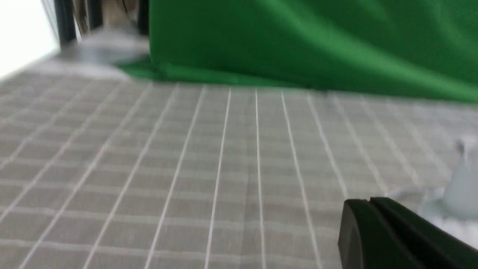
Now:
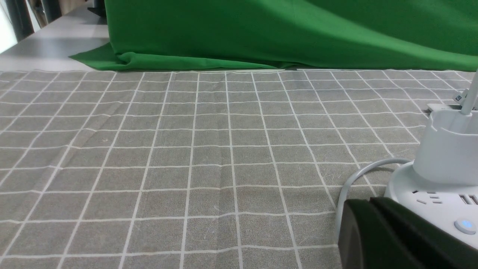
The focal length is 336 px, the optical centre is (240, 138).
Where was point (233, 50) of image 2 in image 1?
[266, 69]
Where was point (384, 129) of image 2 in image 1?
[412, 157]
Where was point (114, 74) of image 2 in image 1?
[150, 82]
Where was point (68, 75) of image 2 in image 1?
[106, 81]
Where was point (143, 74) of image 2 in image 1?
[177, 84]
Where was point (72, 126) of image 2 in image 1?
[107, 128]
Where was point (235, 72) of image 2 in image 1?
[265, 89]
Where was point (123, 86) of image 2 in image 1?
[158, 94]
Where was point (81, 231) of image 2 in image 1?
[112, 227]
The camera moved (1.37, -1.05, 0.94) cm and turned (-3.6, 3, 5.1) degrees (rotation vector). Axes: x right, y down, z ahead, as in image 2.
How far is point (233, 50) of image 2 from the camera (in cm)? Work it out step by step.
Match in image 1: (266, 69)
Lens distortion: small
Corrected for the turn = (266, 69) rotated by (3.6, -3, -5.1) degrees = (241, 46)
Disparity in x = 241 - 233 = 8 px, too small to triangulate
Depth by eye ≈ 61.1 cm
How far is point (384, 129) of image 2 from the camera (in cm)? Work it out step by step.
Match in image 1: (412, 157)
Lens distortion: small
Corrected for the turn = (412, 157) rotated by (3.6, -3, -5.1) degrees = (390, 121)
Disparity in y = 121 - 129 = -8 px, too small to triangulate
Depth by eye ≈ 45.4 cm
